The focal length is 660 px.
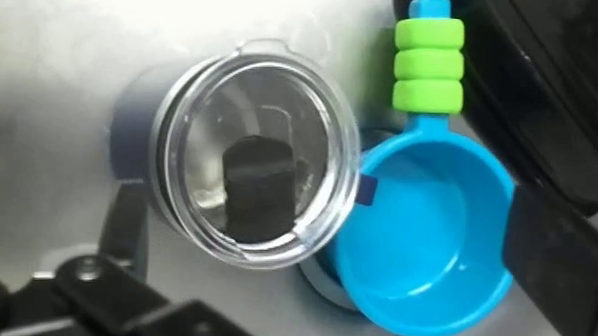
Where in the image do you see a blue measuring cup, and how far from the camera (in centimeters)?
(426, 232), 42.3 centimeters

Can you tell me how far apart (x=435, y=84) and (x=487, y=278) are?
0.126m

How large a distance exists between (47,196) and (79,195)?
0.053ft

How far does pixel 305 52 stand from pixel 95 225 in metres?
0.151

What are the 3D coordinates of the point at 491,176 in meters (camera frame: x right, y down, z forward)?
(0.108, 0.004, 0.398)

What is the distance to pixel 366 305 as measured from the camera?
369 millimetres

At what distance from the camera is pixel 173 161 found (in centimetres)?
24.6

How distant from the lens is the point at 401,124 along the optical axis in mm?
410

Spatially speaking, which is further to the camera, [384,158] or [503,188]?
[503,188]

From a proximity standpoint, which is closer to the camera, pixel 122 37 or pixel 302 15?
pixel 122 37

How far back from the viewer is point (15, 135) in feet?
1.047

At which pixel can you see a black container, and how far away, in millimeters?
[590, 42], 398 millimeters

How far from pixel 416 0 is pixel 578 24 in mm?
94

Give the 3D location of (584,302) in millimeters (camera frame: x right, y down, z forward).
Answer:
(55, 26, 141)

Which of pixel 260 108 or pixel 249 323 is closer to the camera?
pixel 260 108

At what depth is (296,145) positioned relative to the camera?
10.82 inches

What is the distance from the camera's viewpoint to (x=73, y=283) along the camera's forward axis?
108 mm

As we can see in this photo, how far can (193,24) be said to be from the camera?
0.351 metres

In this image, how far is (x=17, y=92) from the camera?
0.317 meters
